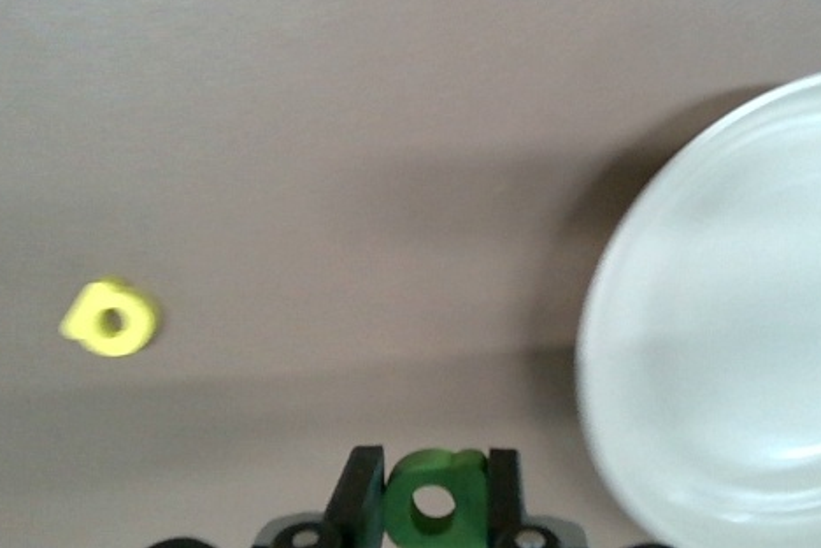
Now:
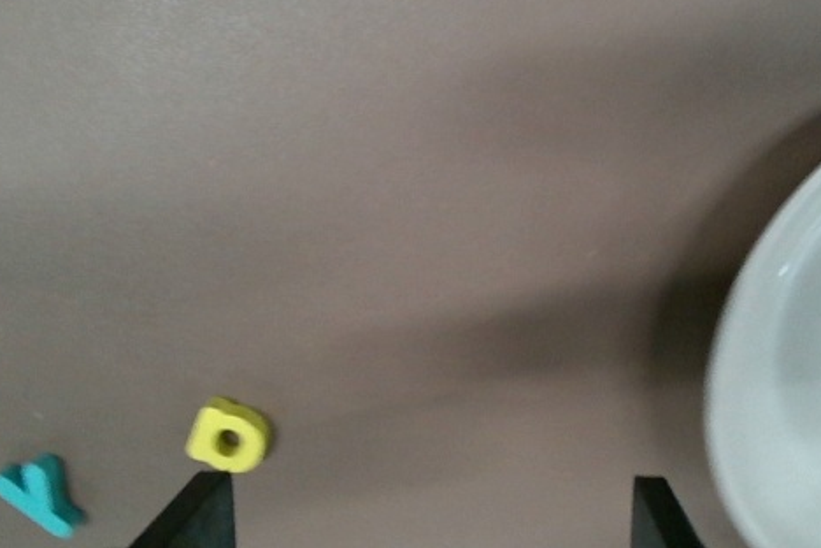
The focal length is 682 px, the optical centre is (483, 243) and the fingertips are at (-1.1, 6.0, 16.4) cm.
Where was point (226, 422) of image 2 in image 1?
[114, 301]
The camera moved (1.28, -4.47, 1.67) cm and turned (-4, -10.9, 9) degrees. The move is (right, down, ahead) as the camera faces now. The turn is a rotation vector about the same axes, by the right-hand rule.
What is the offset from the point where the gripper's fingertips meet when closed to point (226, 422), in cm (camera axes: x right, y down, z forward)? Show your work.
Same point in image 1: (114, 301)
Lens distortion: small
Without the rotation = (114, 301) rotated by (4, 10.9, -9) degrees = (277, 293)
Shift in y = 293 - 422 = -129 px
Pixels from centre = 293 - 243 = 50 px
Depth = (focal length * move down - pixels from centre * move ahead) / shift = (682 * (-4.47) - 50 * 1.67) / (-129) = (-3048.54 - 83.5) / (-129) = -3132.04 / (-129) = 24.3 cm
Right of the camera = (x - centre x) * depth / focal length = (226 - 483) * 24.3 / 682 = -9.2 cm
Down from the camera = (y - centre y) * depth / focal length = (422 - 243) * 24.3 / 682 = 6.4 cm
From the fingertips = (right, down, depth) - fingertips = (-9.2, 6.4, 24.3) - (-1.1, 6.0, 16.4) = (-8.1, 0.4, 7.9) cm
Between the fingers? no
